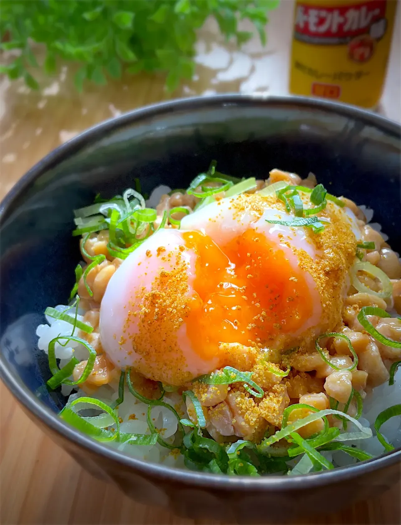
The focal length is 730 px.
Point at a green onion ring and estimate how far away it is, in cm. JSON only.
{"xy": [87, 424], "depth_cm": 16.0}
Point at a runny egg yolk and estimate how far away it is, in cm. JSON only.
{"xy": [244, 294], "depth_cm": 17.1}
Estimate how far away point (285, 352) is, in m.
0.169
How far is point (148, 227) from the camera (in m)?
0.192
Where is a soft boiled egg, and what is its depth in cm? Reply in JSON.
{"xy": [226, 290], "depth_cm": 17.1}
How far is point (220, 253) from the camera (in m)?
0.178
